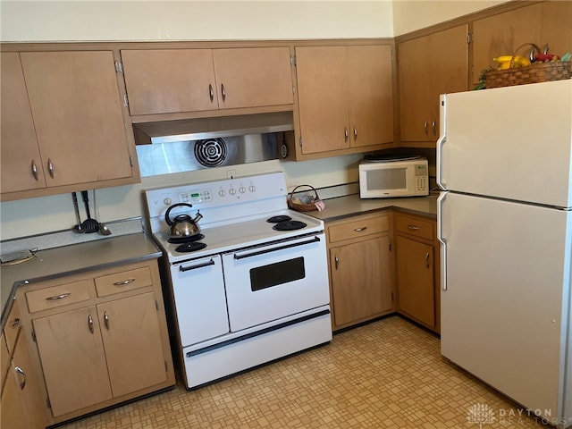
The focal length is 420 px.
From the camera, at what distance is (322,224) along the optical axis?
279 centimetres

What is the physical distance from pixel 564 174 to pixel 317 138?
1713mm

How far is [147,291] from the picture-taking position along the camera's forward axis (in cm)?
243

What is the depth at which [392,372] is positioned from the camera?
262 centimetres

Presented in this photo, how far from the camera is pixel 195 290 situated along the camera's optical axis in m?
2.47

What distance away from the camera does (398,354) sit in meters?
2.81

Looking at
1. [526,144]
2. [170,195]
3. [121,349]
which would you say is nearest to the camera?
[526,144]

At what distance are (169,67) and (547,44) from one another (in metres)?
2.17

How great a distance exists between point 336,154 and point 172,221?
132 cm

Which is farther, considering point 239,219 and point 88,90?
point 239,219

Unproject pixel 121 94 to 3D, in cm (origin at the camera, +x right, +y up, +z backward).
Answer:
(-99, 72, -251)

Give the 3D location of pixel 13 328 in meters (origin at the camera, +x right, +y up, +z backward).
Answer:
(-1.25, -0.52, -1.93)

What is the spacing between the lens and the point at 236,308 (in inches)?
102

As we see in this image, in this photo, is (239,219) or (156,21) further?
(239,219)

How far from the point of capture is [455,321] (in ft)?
8.04

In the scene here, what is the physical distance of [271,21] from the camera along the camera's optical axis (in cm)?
290

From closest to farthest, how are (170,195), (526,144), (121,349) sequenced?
(526,144) < (121,349) < (170,195)

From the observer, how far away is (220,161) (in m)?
3.08

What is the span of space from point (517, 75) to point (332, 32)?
1513 millimetres

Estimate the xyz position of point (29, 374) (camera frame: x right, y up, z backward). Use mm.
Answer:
(-1278, -796, -2092)

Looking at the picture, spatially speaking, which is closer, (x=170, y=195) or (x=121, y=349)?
(x=121, y=349)

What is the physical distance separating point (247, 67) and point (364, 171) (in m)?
1.21

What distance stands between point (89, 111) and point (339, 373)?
2201mm
